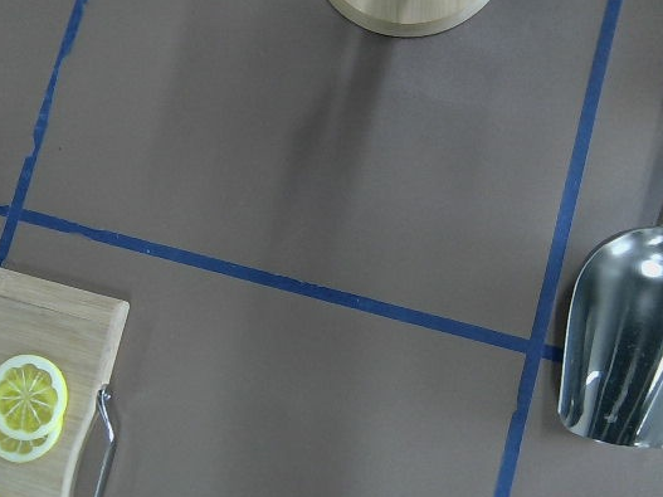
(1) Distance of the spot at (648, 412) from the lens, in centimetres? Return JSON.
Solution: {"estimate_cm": 37.8}
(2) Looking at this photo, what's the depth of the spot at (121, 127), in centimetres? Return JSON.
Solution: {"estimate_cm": 44.5}
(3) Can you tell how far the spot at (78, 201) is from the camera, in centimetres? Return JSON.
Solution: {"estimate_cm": 44.2}
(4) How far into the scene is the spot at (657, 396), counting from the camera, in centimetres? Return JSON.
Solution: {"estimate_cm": 37.7}
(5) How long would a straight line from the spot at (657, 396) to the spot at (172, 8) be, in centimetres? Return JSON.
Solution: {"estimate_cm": 44.3}
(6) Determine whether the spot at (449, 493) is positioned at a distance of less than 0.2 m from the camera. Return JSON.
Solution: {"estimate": false}
